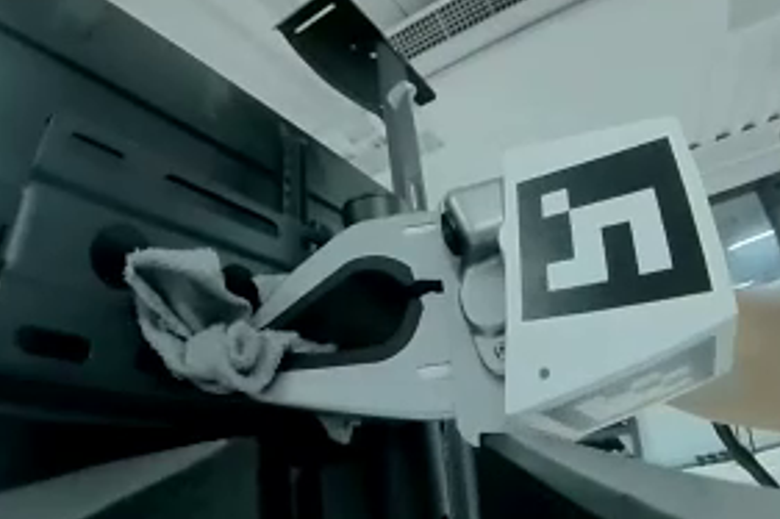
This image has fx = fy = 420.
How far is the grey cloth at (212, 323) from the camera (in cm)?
18.2
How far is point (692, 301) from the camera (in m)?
0.09
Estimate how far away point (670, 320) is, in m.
0.09
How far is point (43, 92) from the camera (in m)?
0.24
